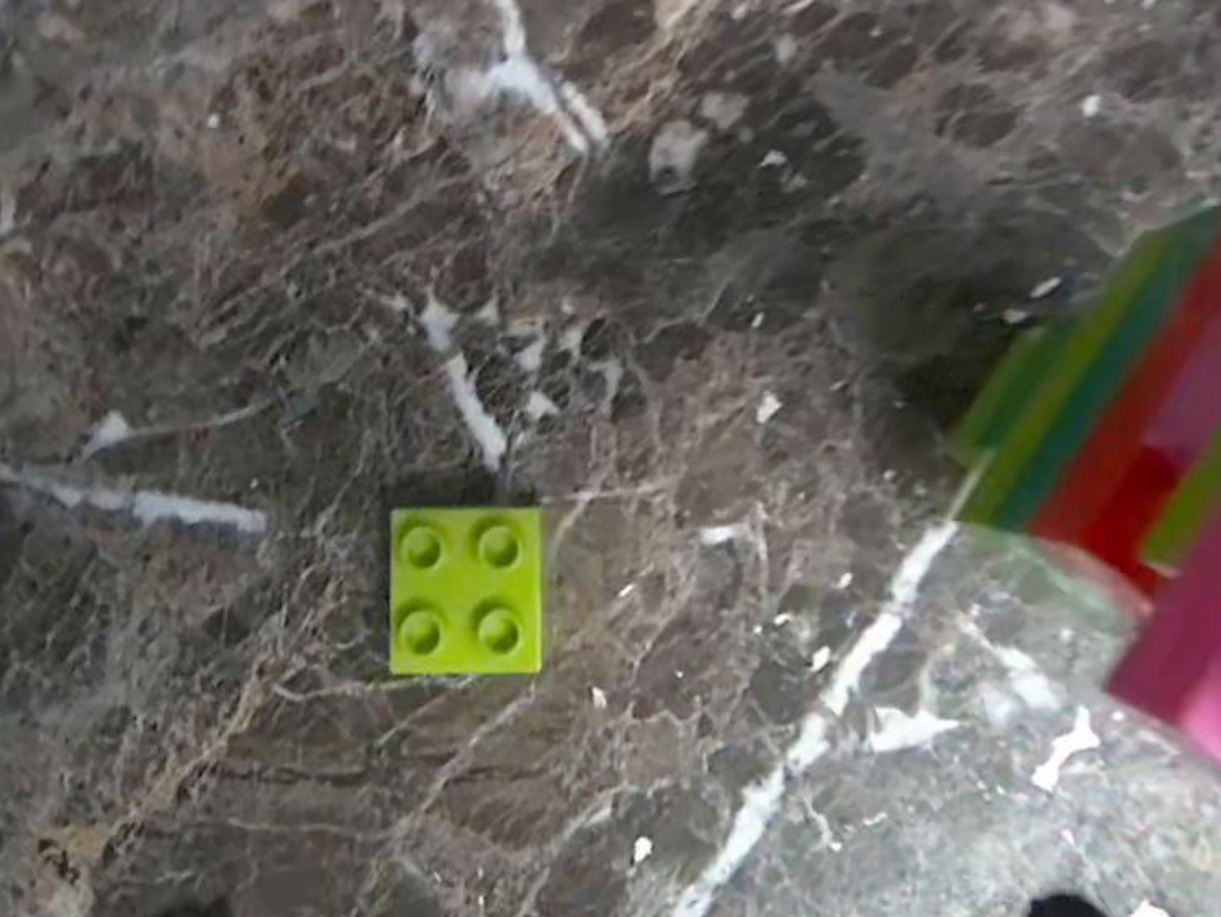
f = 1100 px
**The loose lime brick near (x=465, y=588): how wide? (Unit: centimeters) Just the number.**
3.3

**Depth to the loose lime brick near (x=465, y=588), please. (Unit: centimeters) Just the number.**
22.8

